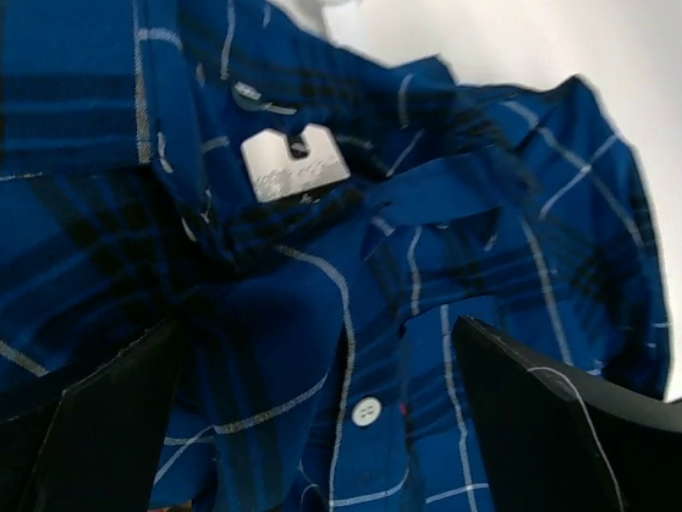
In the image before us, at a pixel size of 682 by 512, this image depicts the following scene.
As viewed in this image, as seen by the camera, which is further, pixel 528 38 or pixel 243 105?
pixel 528 38

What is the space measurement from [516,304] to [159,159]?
9.08 inches

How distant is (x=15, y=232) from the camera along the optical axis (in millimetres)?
124

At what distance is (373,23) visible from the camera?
1.302ft

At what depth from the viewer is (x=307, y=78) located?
0.791 feet

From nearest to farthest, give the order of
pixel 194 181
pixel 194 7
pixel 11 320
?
pixel 11 320 → pixel 194 181 → pixel 194 7

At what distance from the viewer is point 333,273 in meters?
0.150

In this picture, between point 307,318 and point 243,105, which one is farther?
point 243,105

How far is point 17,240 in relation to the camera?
123 mm

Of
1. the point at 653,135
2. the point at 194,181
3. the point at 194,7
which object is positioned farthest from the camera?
the point at 653,135

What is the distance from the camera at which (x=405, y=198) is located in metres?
0.180

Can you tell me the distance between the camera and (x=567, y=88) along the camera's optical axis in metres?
0.303

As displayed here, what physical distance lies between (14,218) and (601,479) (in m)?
0.145

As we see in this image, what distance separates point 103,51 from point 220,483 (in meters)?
0.132

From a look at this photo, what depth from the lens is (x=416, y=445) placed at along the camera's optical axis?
0.271 meters

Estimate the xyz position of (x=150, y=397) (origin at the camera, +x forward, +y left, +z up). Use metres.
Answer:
(0.117, 0.048, -0.036)

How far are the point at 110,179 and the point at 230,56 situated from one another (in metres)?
0.101

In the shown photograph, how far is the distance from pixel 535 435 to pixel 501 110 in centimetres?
23.7

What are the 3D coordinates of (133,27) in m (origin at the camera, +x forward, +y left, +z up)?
(0.137, 0.060, 0.066)

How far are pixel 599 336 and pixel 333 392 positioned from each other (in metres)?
0.239

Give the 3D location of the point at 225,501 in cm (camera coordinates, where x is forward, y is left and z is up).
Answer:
(14.7, 3.7, -7.8)

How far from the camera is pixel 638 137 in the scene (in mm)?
401

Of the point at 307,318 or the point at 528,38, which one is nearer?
the point at 307,318
